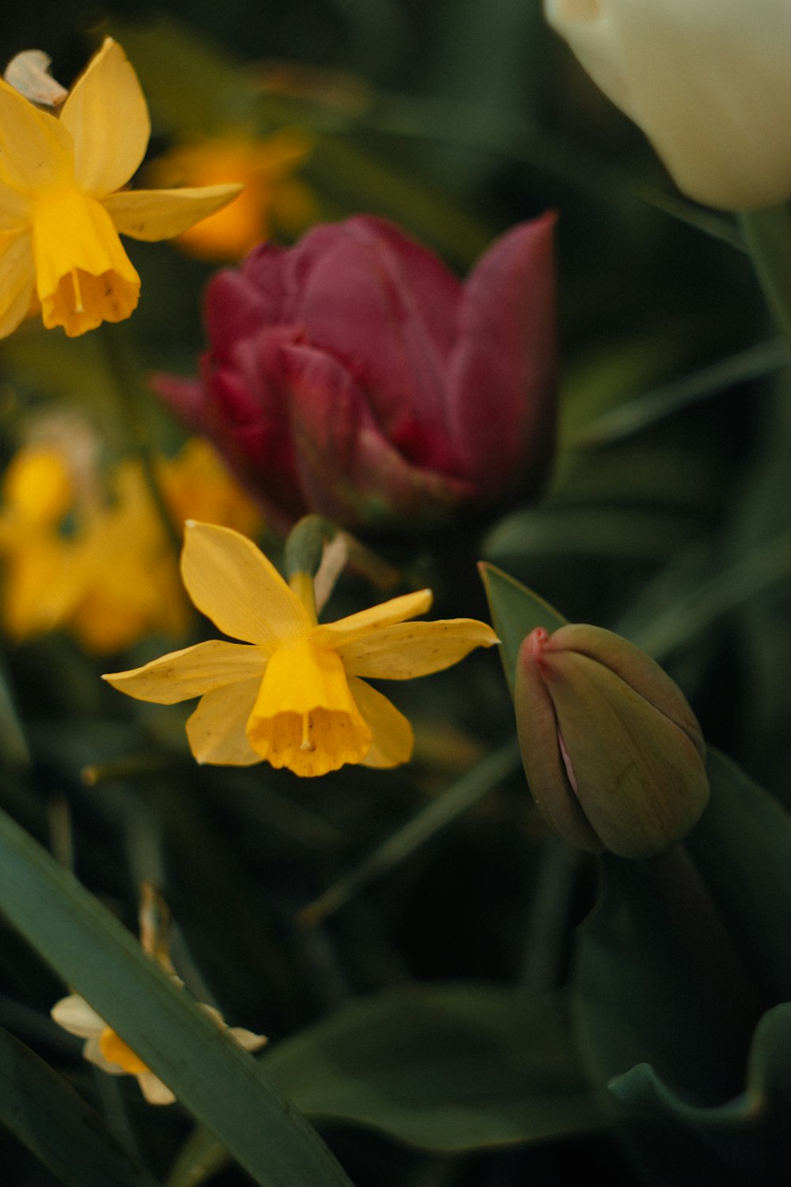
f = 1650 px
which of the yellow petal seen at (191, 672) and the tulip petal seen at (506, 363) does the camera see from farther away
tulip petal

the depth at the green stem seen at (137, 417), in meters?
0.335

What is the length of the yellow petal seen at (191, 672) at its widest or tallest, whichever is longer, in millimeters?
25

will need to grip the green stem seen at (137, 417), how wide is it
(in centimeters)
0.4

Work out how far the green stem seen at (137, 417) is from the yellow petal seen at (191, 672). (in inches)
4.0

